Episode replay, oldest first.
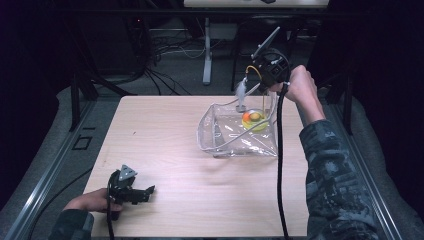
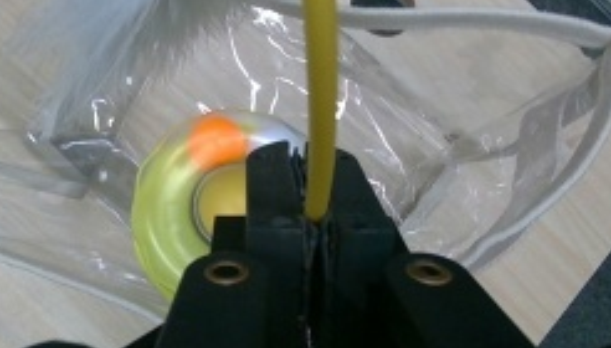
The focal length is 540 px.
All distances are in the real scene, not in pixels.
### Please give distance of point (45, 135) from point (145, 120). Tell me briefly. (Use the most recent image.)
The distance of point (45, 135) from point (145, 120) is about 6.8 cm.

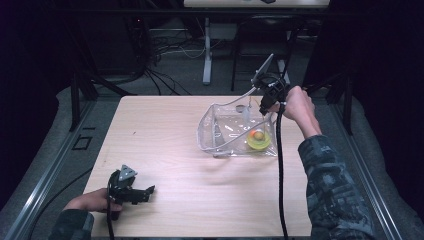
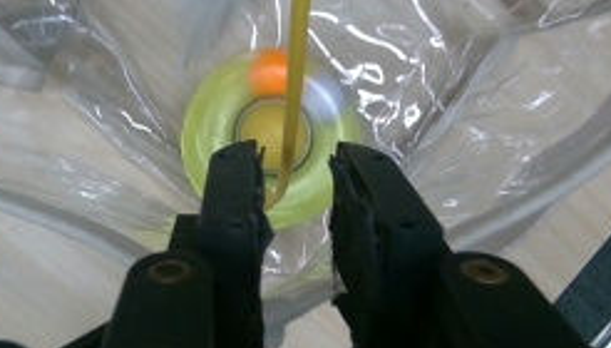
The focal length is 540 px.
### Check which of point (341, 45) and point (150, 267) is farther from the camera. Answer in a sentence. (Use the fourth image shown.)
Of point (341, 45) and point (150, 267), the one sitting further away is point (341, 45).

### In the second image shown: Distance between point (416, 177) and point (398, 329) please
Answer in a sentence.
The real-world distance between point (416, 177) and point (398, 329) is approximately 33.8 cm.

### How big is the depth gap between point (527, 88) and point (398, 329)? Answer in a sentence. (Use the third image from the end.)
The front-to-back separation from point (398, 329) back to point (527, 88) is 35.7 cm.

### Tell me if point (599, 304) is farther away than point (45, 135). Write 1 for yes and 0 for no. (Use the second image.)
1

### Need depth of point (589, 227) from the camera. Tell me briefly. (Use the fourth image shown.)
The z-distance from the camera to point (589, 227) is 35.0 cm.

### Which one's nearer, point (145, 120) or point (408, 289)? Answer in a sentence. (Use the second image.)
Weighing point (145, 120) against point (408, 289) for camera distance, the nearer is point (408, 289).

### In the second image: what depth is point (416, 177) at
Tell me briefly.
Point (416, 177) appears at a camera distance of 40.0 cm.

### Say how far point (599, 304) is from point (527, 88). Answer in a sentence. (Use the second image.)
Point (527, 88) lies at a distance from point (599, 304) of about 87.1 cm.

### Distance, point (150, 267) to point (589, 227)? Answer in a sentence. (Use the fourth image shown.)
Taking depth into account, point (150, 267) and point (589, 227) are 33.9 cm apart.

